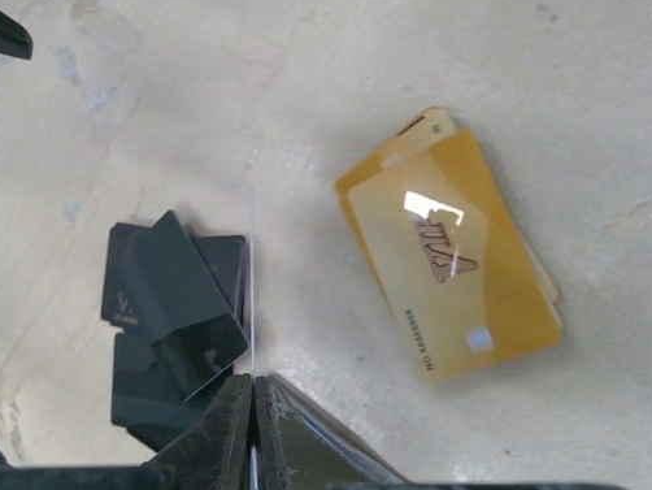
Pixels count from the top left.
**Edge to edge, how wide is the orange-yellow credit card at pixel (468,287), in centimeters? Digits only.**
5.5

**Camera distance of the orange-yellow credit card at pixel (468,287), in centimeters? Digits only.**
21.1

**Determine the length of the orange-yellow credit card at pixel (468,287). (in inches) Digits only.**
3.8

